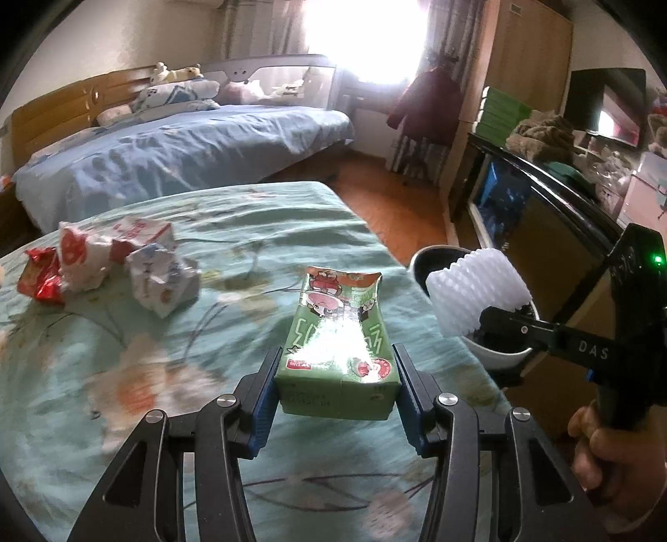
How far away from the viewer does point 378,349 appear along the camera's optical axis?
104 mm

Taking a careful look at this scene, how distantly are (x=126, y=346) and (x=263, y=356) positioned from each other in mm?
113

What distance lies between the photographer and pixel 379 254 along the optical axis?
10.94 inches

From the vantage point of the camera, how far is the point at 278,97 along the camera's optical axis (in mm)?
1547

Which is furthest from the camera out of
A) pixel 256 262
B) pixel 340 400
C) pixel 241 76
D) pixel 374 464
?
pixel 241 76

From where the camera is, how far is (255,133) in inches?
27.13

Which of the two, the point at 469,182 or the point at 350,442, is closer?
the point at 350,442

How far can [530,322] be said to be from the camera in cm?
13.7

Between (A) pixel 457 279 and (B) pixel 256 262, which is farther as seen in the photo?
(B) pixel 256 262

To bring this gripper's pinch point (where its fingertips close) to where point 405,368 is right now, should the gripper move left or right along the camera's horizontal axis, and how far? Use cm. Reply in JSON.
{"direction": "right", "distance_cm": 2.7}

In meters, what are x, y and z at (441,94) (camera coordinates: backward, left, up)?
(-1.474, -0.812, 1.498)

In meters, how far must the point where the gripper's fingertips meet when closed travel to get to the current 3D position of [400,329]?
0.091

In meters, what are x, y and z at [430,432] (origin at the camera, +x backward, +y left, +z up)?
(-0.066, -0.028, -0.045)

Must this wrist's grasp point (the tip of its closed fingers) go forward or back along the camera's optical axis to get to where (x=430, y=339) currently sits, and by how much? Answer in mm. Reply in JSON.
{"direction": "forward", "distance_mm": 71}

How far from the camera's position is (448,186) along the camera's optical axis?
1735 millimetres

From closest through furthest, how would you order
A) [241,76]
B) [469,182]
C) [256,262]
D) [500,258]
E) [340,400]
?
1. [340,400]
2. [500,258]
3. [256,262]
4. [469,182]
5. [241,76]

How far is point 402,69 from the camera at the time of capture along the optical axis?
171.1 cm

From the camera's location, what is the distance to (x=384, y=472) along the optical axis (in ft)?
0.393

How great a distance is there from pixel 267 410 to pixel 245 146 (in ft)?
2.512

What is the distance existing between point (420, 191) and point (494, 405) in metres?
2.093

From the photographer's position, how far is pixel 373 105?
2.039 m

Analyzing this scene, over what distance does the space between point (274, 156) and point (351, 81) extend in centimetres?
194.6

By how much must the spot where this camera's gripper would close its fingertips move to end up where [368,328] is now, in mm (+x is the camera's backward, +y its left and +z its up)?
(16, -14, 16)

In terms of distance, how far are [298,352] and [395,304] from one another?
14.4 centimetres

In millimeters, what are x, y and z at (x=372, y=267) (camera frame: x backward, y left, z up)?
(-261, -36, 20)

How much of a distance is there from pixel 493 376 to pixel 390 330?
149 mm

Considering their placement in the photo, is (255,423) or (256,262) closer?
(255,423)
